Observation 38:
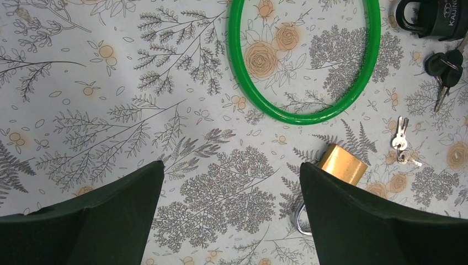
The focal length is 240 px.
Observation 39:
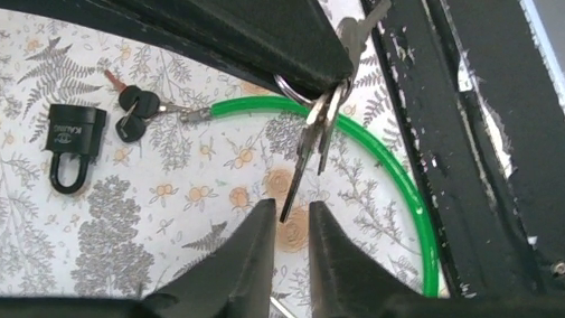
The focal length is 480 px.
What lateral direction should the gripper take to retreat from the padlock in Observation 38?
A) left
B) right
A) left

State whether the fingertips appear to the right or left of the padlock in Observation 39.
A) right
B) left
A) right

